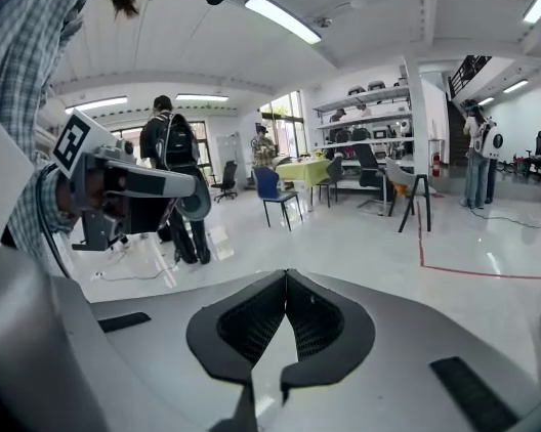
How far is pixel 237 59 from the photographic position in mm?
1948

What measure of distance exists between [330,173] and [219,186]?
298.7 cm

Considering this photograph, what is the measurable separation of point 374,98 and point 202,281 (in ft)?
12.138

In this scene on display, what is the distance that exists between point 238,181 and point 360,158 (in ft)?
13.092

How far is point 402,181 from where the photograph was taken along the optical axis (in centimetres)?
115.9

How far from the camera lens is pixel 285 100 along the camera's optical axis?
15.902 feet

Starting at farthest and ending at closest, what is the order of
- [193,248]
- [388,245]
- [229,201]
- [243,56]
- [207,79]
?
[229,201] → [207,79] → [243,56] → [193,248] → [388,245]

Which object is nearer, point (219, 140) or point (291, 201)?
point (291, 201)

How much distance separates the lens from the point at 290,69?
240.0 centimetres

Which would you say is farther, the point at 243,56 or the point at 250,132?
the point at 250,132

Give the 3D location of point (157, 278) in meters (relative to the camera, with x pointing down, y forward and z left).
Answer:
(0.679, 1.422, 1.188)

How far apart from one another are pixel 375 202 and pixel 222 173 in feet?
13.630

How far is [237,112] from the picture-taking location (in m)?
4.678

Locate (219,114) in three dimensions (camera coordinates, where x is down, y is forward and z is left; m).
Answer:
(-3.311, 4.390, 1.746)

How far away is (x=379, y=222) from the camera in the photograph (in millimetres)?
1605

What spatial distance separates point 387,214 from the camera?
1.726 m

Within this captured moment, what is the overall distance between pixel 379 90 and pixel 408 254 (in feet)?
7.978

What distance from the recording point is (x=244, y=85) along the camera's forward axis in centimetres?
286.6

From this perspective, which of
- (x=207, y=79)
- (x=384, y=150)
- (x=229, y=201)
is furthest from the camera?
(x=384, y=150)

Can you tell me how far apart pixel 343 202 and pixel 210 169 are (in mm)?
4364

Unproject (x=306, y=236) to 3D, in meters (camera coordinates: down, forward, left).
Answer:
(0.242, 1.723, -0.408)

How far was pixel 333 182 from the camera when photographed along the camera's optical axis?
2194 mm
